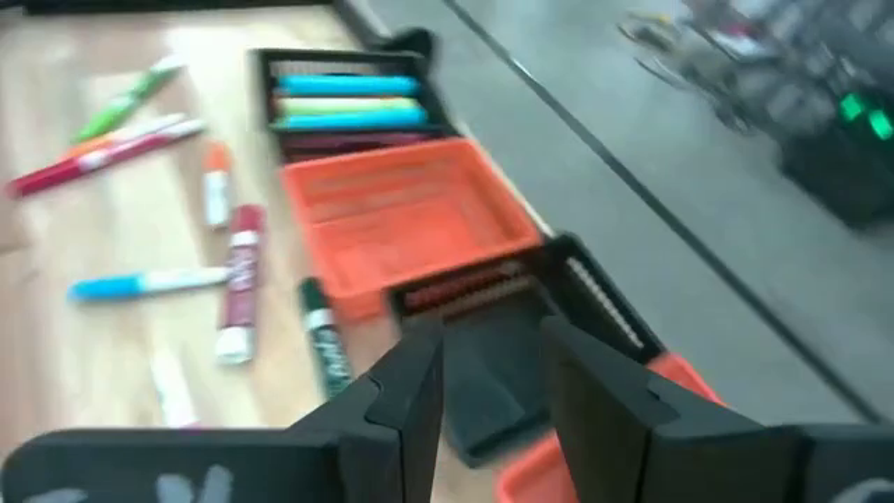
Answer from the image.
The red marker at x=76, y=166, left of the hand or right of it?
(A) right
(B) left
B
What is the depth gap between the gripper fingertips and the orange bin at x=408, y=211, along the approach direction only?
(A) 54.6 cm
(B) 27.3 cm
B
how much further forward from the jaw tips to the red marker at x=76, y=166
(A) 23.4 cm
(B) 14.1 cm
A
Am I to the right of the blue-capped marker at x=132, y=285, meaning I should slide left?
(A) Yes
(B) No
A
Would the gripper still be short of the blue-capped marker at x=132, y=285 after advancing 7 cm in the direction it points?
(A) Yes
(B) No
A
